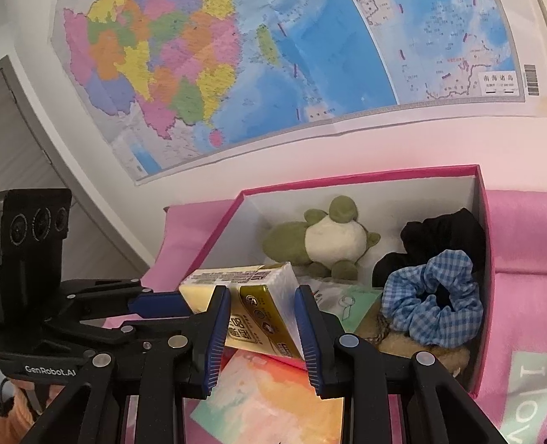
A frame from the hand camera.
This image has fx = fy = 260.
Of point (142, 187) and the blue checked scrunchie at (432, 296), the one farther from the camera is point (142, 187).
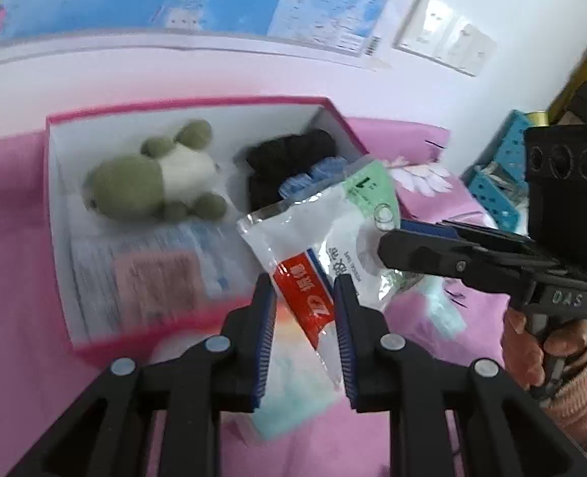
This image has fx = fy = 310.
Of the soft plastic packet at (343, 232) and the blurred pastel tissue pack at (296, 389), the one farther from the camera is the blurred pastel tissue pack.
